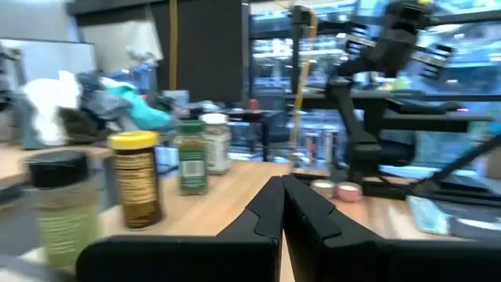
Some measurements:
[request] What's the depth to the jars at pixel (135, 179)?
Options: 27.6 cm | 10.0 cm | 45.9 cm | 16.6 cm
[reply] 27.6 cm
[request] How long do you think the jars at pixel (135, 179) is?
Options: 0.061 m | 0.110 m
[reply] 0.110 m
